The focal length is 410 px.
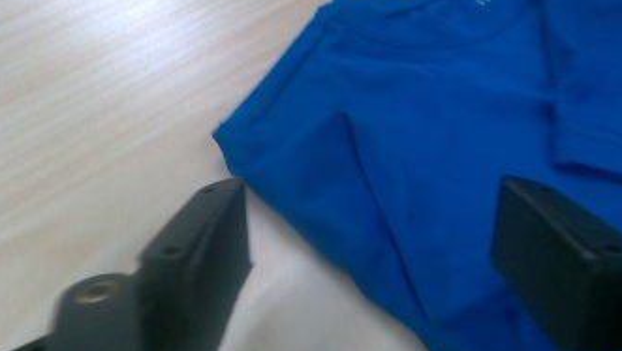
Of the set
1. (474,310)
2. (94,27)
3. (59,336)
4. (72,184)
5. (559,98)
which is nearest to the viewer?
(59,336)

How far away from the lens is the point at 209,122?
0.17 metres

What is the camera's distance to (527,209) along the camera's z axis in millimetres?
84

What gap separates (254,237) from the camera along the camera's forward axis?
0.472 ft

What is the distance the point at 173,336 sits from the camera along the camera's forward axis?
0.218 feet

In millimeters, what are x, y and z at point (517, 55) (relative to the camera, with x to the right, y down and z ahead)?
(99, -58, 189)

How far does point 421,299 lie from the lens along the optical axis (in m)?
0.12

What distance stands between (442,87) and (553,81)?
0.177 ft

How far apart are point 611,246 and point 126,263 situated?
0.442 ft

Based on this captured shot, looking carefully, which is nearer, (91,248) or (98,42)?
(91,248)

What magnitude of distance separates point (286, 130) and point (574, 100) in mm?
129

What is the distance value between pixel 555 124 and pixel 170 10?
187mm

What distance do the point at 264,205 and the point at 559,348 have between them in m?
0.10

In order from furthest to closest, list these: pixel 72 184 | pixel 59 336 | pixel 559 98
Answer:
1. pixel 559 98
2. pixel 72 184
3. pixel 59 336

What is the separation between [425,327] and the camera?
12.3 centimetres

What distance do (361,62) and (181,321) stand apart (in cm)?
14.6

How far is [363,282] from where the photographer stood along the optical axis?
0.428ft

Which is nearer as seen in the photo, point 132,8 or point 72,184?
point 72,184

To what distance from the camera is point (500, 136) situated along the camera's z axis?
0.540 ft

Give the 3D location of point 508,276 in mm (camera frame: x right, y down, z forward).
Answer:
(46, 24, 92)

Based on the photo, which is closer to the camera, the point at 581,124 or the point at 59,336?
the point at 59,336

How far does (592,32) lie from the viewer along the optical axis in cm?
20.0

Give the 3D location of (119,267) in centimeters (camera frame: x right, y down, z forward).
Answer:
(-6.3, 3.0, 13.8)
